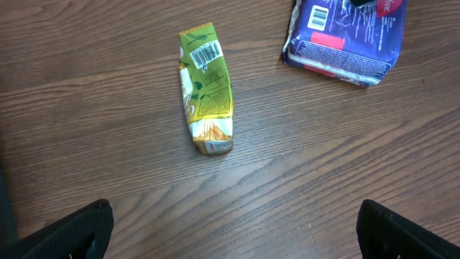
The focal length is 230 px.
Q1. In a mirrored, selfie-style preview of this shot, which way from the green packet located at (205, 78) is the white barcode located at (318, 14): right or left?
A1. left

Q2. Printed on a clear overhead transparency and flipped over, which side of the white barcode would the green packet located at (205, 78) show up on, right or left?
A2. right

